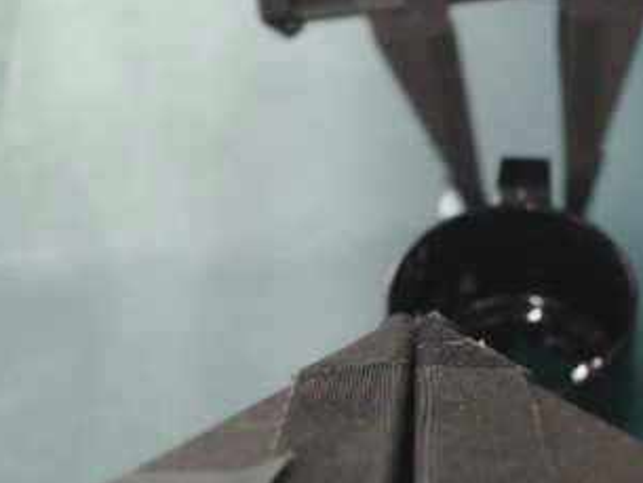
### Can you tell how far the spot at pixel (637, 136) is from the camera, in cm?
50.0 cm

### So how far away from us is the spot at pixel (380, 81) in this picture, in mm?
540 mm

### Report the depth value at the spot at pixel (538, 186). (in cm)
41.0 cm

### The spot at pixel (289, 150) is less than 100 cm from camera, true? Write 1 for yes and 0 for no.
1

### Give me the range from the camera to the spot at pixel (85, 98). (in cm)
55.8 cm

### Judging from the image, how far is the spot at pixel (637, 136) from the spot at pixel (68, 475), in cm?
23.5 cm

